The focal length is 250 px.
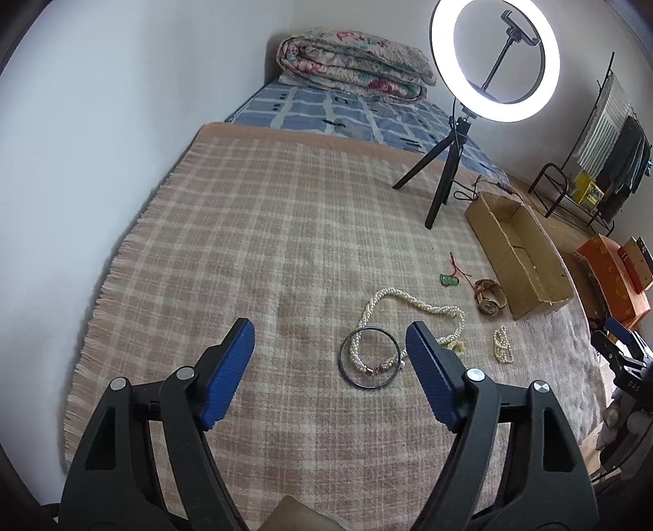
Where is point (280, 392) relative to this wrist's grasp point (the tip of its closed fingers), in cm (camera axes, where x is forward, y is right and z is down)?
(8.7, -4.6, 9.6)

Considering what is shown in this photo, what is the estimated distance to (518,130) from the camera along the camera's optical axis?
4.603ft

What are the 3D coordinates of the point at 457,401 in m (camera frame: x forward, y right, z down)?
(0.063, 0.041, 0.045)

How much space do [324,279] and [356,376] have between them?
0.124 meters

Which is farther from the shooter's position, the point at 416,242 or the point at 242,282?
the point at 416,242

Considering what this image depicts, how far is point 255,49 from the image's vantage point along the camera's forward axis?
645 millimetres

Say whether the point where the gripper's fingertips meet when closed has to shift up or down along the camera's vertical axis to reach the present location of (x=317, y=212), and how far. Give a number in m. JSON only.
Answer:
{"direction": "up", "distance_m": 0.106}

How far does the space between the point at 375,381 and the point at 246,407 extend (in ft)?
0.443

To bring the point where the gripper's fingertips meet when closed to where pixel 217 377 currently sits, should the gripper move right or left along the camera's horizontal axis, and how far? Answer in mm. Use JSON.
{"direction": "left", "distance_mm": 37}

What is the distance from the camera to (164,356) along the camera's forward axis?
20.9 cm

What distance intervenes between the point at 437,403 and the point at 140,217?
420 millimetres

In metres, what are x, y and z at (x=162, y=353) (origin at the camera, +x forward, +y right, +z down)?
(0.210, -0.174, 0.101)

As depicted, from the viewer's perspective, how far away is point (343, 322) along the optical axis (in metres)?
0.278

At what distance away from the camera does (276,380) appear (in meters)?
0.225

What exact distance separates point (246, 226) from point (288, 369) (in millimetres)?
201

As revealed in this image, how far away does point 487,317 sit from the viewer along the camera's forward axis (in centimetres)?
31.5

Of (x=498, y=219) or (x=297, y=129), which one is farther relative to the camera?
(x=297, y=129)

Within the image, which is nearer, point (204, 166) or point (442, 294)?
point (442, 294)

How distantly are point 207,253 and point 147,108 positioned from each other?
10.41 inches

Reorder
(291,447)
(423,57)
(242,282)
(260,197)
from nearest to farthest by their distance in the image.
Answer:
(291,447), (242,282), (260,197), (423,57)

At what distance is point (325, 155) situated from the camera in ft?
1.650

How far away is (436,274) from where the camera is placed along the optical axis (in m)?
0.348

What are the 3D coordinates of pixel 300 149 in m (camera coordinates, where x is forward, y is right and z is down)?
(0.499, -0.058, -0.231)

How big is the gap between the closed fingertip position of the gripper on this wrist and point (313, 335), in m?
0.140

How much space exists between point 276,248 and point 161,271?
0.509ft

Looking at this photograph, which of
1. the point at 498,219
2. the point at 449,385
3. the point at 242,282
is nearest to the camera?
the point at 449,385

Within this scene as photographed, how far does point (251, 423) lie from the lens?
192 millimetres
